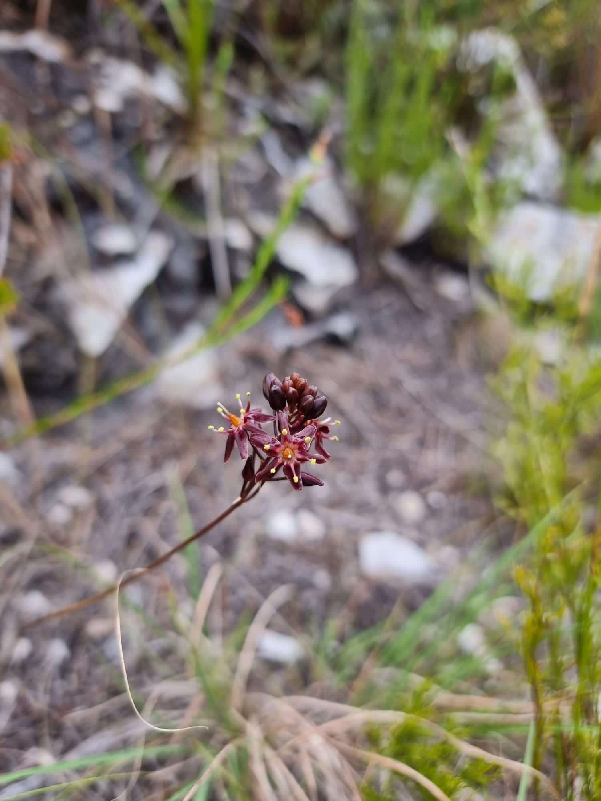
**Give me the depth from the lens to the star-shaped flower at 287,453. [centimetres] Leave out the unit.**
20.2

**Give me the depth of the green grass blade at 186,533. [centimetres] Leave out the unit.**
27.8

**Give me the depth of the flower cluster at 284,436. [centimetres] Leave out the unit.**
20.3

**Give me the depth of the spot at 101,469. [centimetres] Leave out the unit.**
32.6

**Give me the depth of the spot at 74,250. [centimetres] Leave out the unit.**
33.9

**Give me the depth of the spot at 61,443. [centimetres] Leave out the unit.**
32.9

